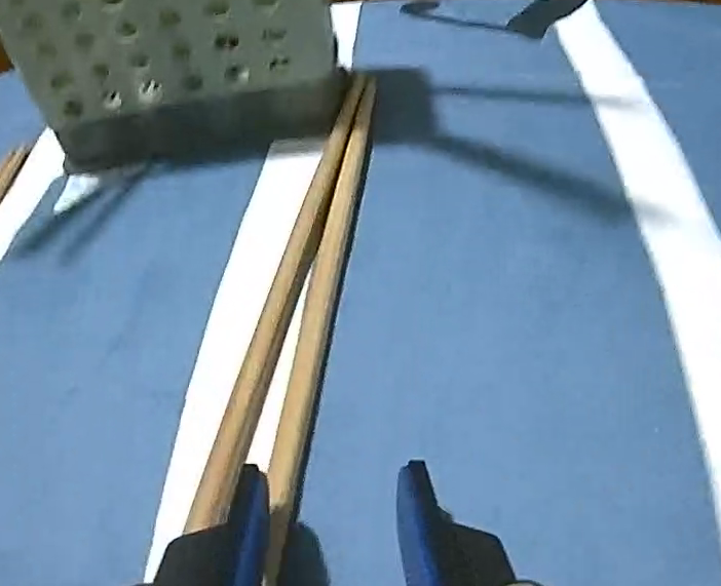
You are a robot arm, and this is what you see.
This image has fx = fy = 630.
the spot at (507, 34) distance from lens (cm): 29.4
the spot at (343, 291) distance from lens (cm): 18.5
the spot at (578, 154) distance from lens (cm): 21.9
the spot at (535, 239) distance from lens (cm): 19.1
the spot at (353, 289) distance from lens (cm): 18.5
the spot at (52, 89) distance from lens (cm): 22.9
